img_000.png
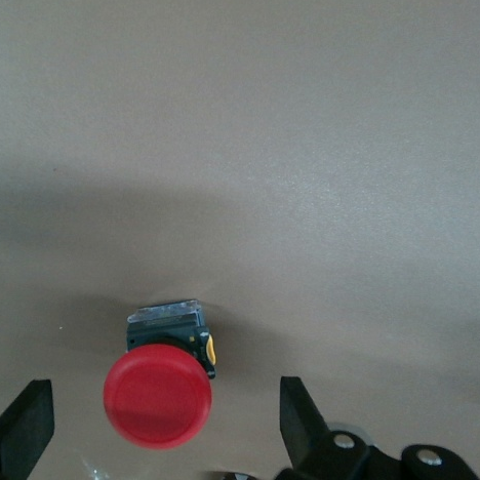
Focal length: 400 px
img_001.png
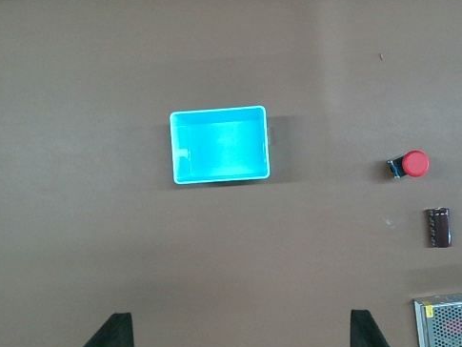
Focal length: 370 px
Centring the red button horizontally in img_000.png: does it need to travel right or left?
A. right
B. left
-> A. right
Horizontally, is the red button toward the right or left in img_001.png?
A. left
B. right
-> B. right
